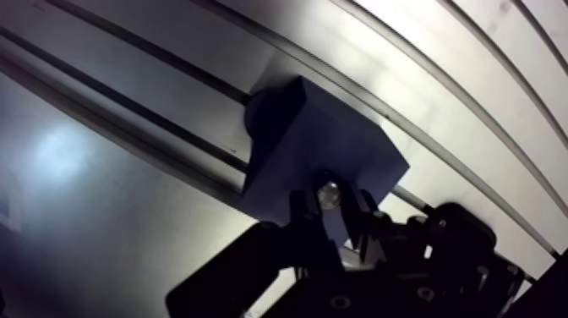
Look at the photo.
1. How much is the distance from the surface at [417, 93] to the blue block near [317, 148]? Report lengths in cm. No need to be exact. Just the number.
11
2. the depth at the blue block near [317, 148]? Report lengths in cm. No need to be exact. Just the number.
18
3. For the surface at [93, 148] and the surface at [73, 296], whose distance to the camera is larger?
surface at [73, 296]
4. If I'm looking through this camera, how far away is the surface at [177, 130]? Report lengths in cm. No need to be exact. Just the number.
26
